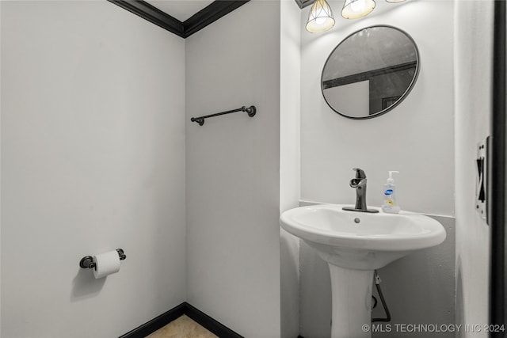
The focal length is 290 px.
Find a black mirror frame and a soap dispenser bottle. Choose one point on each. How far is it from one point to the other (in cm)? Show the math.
Black mirror frame: at (397, 100), depth ≈ 118.1 cm
Soap dispenser bottle: at (390, 195), depth ≈ 111.6 cm
Difference across the image ≈ 38.7 cm
Depth difference = 118.1 − 111.6 = 6.5 cm
Distance = √(difference across the image² + depth difference²) = √(38.7² + 6.5²) = 39.2 cm
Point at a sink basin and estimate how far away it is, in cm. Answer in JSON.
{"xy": [362, 234], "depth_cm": 100.6}
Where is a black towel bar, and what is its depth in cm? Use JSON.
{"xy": [243, 108], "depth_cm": 135.2}
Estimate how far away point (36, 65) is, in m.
1.167
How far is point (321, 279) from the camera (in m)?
1.347
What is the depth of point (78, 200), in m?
1.273
